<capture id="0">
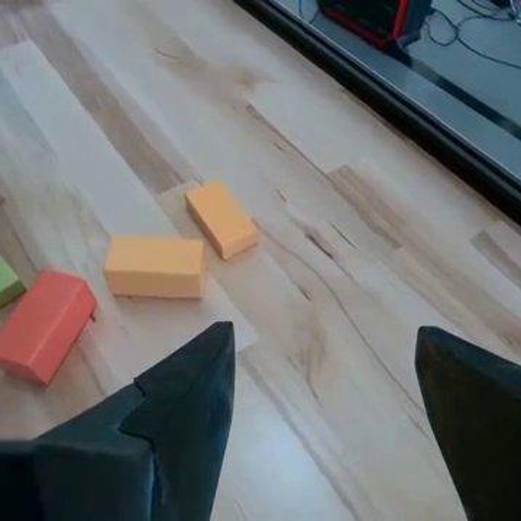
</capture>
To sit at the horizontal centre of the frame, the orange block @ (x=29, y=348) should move right.
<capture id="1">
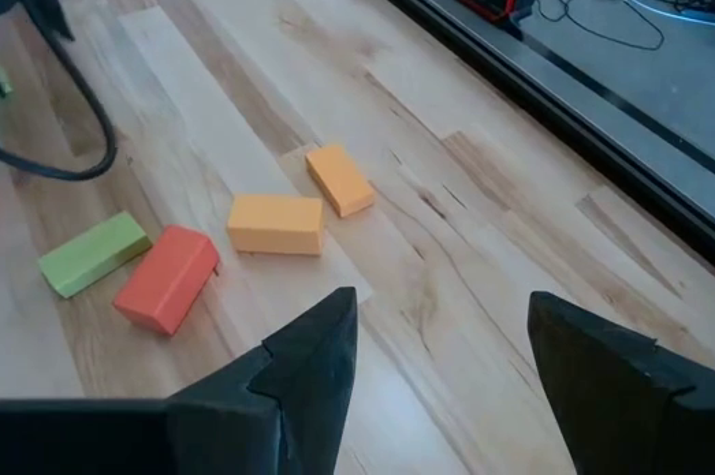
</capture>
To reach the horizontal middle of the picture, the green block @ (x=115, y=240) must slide right.
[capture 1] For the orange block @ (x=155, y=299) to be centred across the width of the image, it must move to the right.
